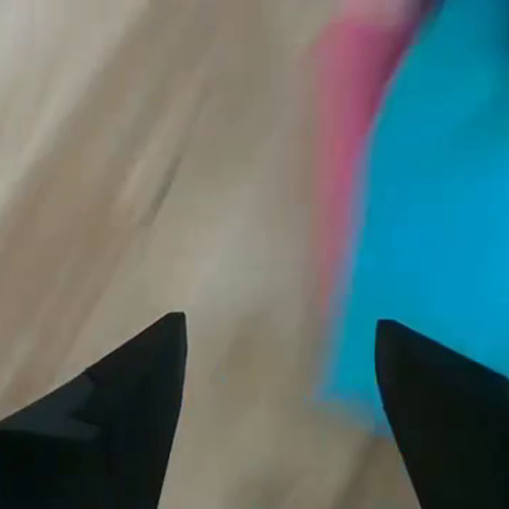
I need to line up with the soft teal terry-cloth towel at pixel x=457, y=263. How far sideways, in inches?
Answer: Right by 3.1 inches.
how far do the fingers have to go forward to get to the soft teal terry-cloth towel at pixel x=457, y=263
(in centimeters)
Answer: 7.8 centimeters.
